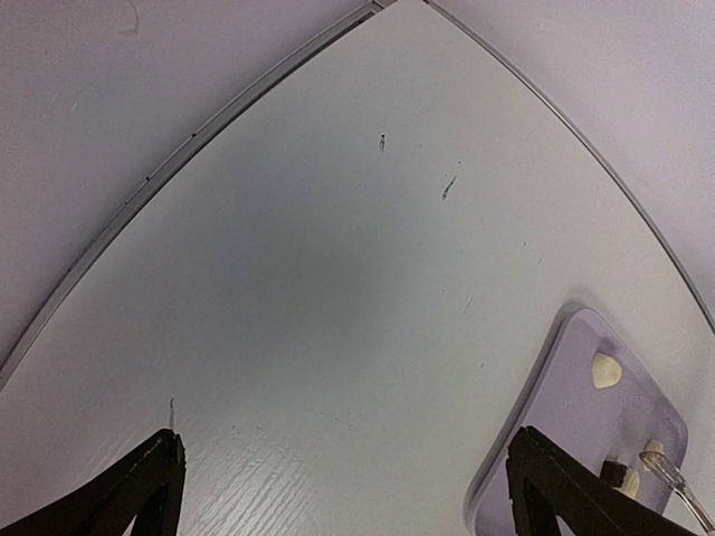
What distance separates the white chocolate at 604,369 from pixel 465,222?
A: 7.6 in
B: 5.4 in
A: 7.6 in
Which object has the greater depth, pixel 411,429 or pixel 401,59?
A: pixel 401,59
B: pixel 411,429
A: pixel 401,59
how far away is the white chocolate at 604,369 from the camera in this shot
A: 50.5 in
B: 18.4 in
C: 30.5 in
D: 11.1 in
D: 11.1 in
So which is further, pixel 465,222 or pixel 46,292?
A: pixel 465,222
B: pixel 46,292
A: pixel 465,222
